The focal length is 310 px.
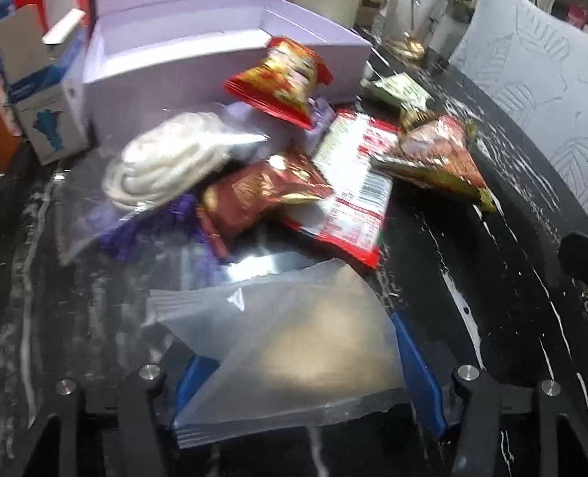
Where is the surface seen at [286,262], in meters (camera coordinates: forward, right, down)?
(0.150, -0.004, 0.012)

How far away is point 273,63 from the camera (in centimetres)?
14.7

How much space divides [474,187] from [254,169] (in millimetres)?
122

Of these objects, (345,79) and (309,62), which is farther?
(345,79)

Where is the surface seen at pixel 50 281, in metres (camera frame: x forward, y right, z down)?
(0.122, -0.129, 0.023)

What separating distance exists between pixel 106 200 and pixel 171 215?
40mm

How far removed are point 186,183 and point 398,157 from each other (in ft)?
0.40

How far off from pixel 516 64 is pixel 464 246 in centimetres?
42.2

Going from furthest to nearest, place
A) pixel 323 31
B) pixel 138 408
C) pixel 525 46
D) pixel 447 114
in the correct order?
pixel 525 46
pixel 447 114
pixel 323 31
pixel 138 408

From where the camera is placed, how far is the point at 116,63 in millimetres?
257

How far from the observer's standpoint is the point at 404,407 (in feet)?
0.37

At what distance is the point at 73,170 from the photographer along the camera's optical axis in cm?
16.5

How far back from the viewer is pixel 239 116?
6.55 inches

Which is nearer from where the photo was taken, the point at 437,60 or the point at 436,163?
the point at 436,163

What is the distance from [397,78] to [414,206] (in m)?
0.15

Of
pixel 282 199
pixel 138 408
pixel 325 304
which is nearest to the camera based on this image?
pixel 138 408

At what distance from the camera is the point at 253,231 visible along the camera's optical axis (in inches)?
6.21

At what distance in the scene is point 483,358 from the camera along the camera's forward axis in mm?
129

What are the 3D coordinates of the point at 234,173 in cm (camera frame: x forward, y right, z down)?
(15.8, -3.2, -3.5)

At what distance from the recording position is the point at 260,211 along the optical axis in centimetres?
14.2

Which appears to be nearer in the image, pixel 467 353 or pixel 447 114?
pixel 467 353

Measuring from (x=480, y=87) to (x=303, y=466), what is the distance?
1.857 feet

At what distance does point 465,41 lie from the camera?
40.3cm
